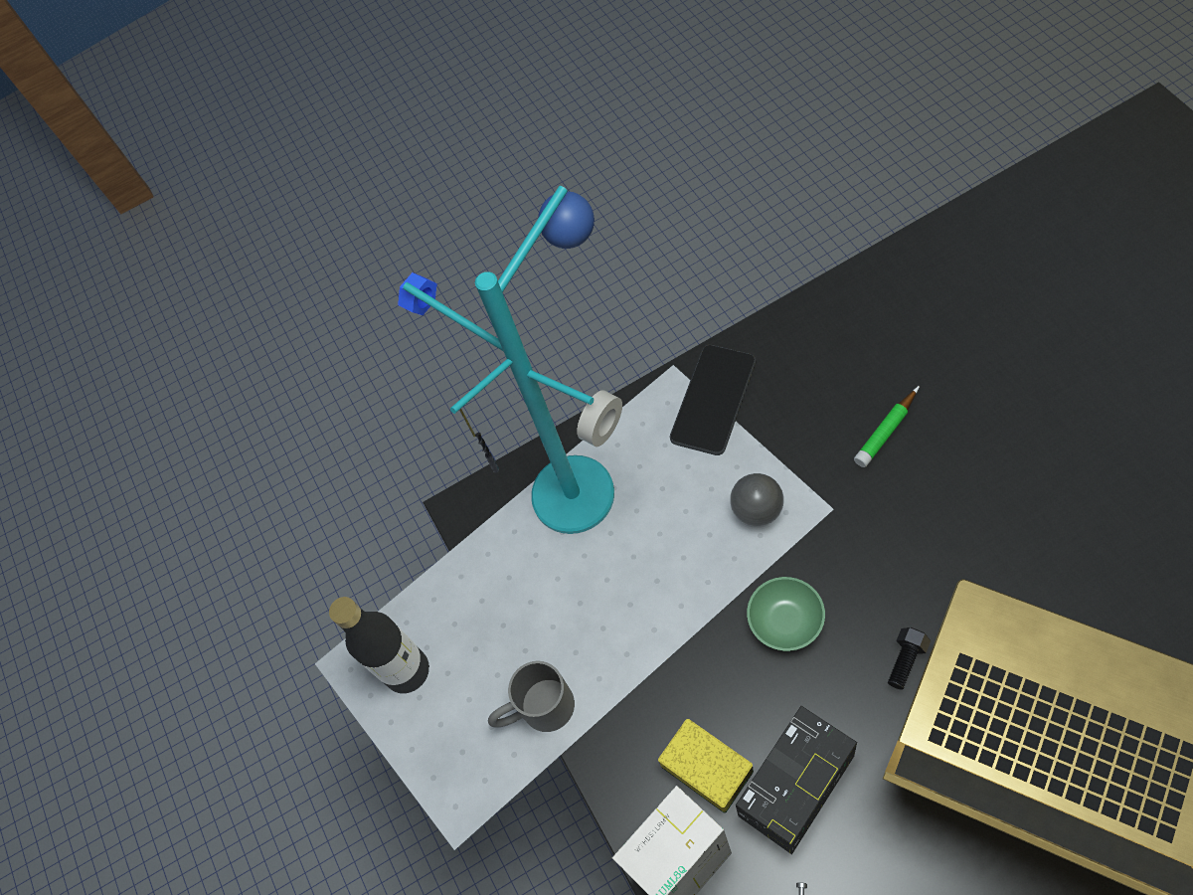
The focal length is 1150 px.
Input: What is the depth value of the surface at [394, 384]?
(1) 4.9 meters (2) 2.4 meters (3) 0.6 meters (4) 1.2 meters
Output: 2
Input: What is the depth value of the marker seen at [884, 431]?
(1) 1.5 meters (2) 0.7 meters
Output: 1
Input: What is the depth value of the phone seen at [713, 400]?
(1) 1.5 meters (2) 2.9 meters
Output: 1
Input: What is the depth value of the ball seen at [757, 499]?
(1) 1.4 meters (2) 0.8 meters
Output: 1
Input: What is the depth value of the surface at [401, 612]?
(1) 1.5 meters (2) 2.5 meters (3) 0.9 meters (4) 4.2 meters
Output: 1
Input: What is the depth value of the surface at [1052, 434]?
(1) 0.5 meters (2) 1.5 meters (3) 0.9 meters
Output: 2
